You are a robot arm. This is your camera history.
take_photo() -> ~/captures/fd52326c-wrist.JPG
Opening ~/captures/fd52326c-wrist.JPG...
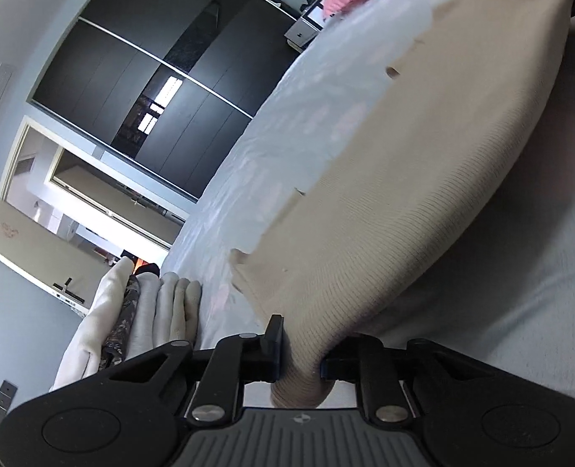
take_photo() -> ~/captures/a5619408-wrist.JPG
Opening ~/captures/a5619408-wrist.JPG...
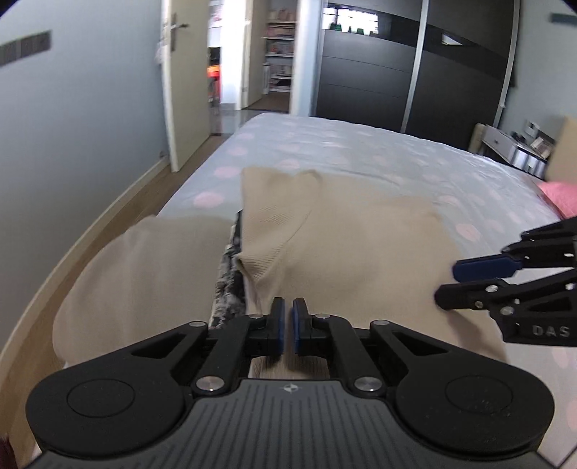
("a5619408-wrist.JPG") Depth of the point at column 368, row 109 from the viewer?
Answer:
1.975 m
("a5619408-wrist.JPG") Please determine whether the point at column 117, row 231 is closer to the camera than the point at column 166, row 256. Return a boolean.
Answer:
false
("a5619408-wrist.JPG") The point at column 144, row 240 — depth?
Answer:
0.357 m
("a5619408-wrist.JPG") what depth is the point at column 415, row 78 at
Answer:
1.716 m
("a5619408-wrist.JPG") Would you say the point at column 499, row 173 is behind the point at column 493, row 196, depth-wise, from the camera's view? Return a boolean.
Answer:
true
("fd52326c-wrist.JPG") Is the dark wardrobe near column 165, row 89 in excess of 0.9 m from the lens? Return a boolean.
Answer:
true
